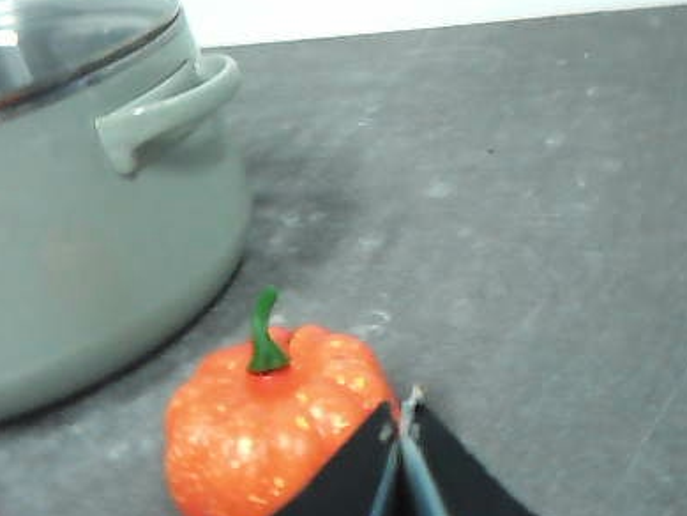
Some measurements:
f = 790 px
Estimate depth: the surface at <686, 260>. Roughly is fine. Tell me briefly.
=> 362 millimetres.
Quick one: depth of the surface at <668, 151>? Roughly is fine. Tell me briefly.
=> Looks like 457 millimetres.
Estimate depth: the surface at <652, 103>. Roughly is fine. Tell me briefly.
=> 518 millimetres.
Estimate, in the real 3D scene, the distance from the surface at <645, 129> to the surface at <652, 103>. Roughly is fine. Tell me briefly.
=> About 42 millimetres apart.
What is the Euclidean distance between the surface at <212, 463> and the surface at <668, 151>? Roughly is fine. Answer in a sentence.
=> They're about 334 millimetres apart.
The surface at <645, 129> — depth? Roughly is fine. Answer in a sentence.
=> I'd say 487 millimetres.
